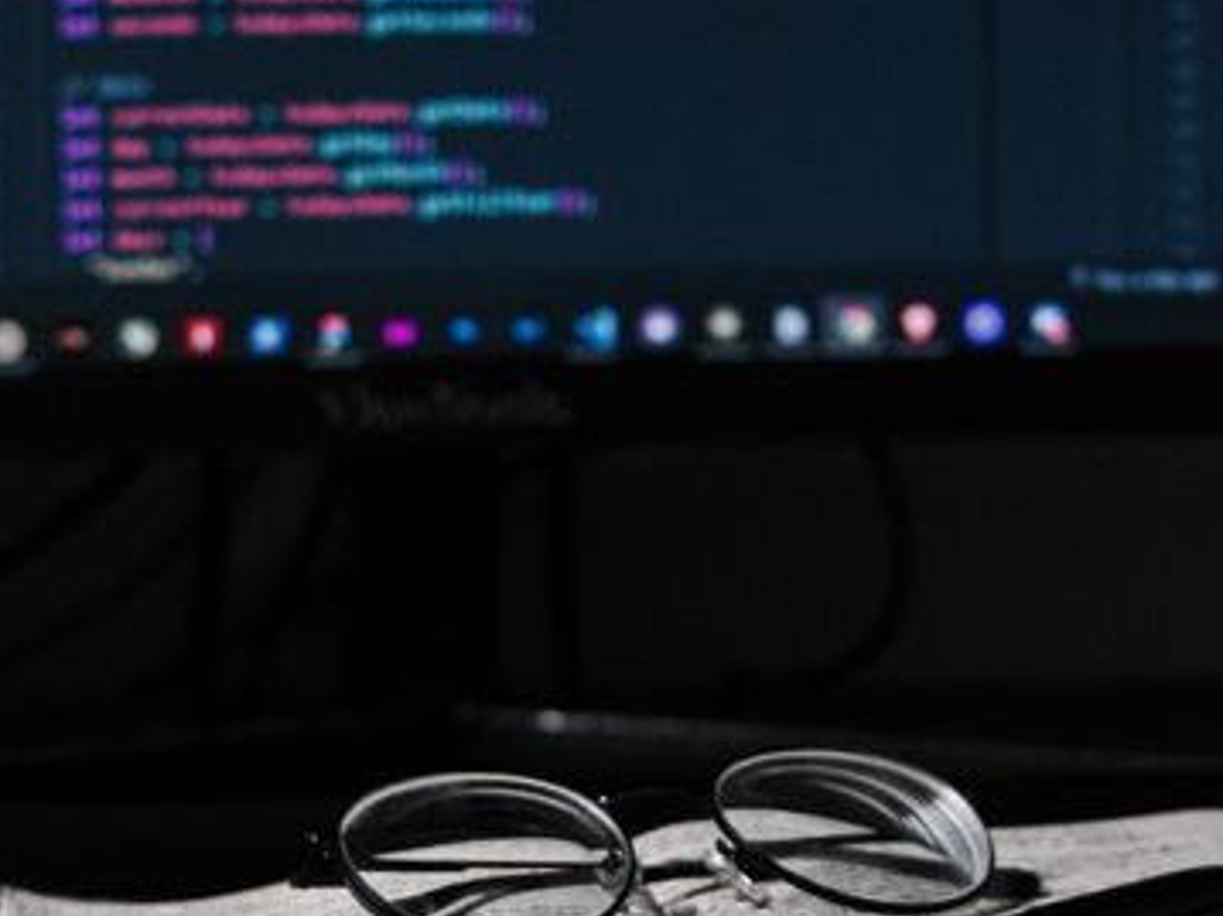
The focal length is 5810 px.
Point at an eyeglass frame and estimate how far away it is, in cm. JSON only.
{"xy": [647, 880], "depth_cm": 113.9}
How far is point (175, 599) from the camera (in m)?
1.461
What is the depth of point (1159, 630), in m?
1.497
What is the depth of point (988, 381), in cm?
129.1
